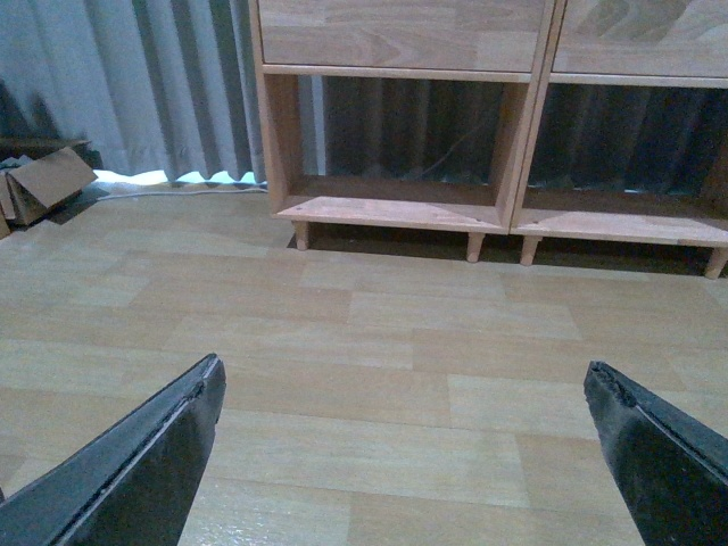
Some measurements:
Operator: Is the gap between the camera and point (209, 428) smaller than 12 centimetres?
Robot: Yes.
